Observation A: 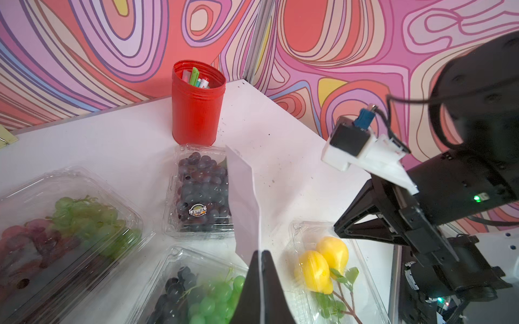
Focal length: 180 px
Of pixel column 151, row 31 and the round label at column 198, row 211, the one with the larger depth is pixel column 151, row 31.
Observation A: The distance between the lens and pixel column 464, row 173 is 16.8 cm.
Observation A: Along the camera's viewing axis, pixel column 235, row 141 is 51.0 cm out.
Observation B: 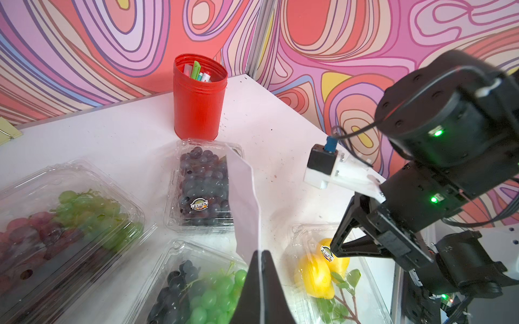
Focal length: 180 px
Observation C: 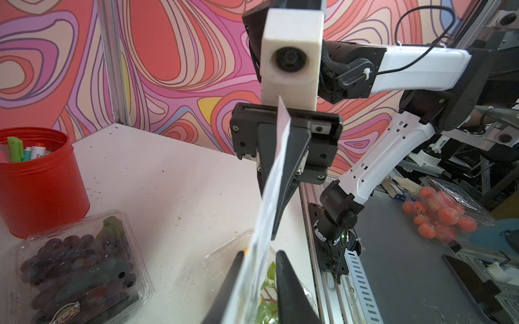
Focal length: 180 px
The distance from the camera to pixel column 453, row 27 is 51.0 cm.
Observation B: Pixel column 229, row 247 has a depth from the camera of 31.9 cm.
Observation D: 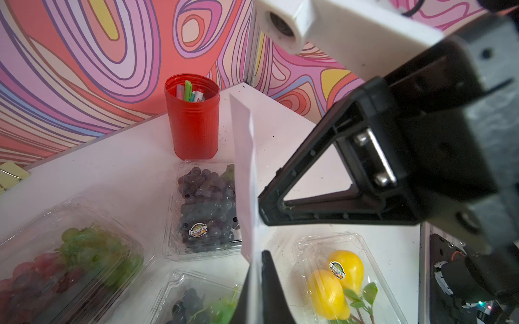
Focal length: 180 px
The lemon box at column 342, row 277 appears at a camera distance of 27.2 cm.
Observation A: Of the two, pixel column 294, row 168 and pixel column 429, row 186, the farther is pixel column 294, row 168.
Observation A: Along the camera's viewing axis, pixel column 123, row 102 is 47.9 cm out.
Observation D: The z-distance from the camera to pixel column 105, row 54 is 38.8 cm.
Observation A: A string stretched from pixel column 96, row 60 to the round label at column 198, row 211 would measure 39.4 cm.
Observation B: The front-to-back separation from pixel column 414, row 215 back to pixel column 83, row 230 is 4.3 cm.
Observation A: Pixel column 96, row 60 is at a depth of 39.0 cm.
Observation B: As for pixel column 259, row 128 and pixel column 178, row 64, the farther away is pixel column 259, row 128.
